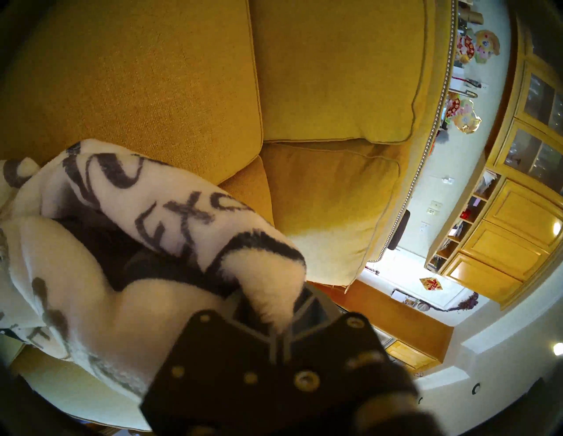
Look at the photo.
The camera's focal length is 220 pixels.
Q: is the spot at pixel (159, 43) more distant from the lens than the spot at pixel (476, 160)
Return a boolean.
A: false
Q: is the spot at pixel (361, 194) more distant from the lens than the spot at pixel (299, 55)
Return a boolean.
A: true
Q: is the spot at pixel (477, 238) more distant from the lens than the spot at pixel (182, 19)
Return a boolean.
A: true
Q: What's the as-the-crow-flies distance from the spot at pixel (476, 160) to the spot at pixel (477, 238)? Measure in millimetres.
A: about 690 mm
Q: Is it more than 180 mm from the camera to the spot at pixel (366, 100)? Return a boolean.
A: true
